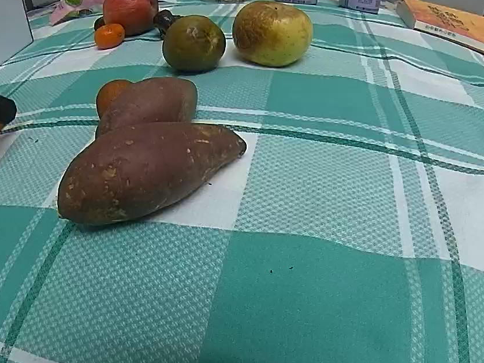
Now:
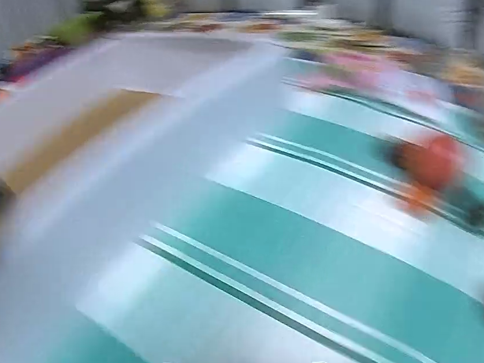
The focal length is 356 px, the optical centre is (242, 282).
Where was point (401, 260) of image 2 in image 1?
[79, 72]
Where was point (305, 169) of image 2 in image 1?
[23, 63]
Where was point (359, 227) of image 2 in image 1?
[51, 71]
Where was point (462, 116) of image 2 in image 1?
out of view
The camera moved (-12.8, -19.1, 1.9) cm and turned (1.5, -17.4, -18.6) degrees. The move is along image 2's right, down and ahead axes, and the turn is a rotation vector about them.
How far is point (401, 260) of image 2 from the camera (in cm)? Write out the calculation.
In image 1: (79, 72)
Lens distortion: too large to triangulate
Estimated depth ≈ 26.9 cm
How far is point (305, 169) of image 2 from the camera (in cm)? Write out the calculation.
In image 1: (23, 63)
Lens distortion: too large to triangulate
Estimated depth ≈ 34.5 cm
